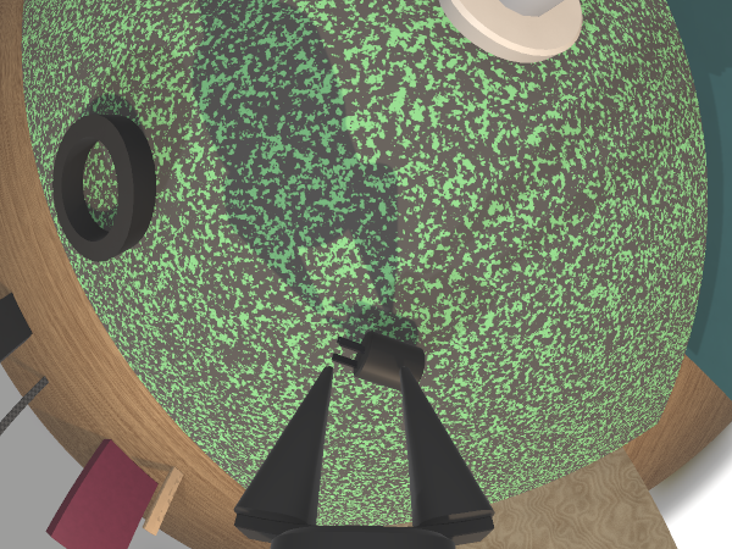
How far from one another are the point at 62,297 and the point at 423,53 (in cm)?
186.0

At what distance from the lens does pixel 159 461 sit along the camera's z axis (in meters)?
1.502

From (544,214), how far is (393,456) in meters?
0.252

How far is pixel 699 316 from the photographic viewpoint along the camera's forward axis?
11.11 inches

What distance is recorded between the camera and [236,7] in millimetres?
121

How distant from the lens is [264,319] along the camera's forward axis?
200mm

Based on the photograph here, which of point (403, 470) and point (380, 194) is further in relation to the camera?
point (403, 470)

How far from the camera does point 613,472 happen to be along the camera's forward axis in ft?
1.148

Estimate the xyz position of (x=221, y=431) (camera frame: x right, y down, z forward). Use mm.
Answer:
(-149, 160, 255)

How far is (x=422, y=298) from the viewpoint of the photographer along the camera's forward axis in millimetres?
190

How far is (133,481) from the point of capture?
1.482 meters

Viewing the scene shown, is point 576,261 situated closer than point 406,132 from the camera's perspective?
No

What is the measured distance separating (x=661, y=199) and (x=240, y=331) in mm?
348

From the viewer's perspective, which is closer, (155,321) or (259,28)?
(259,28)

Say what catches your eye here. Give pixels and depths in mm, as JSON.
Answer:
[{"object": "charger", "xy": [382, 359], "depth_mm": 174}]

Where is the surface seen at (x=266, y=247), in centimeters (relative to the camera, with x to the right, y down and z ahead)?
(-6.2, -1.7, 18.0)

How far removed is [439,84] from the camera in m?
0.140

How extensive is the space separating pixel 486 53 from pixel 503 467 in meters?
0.387
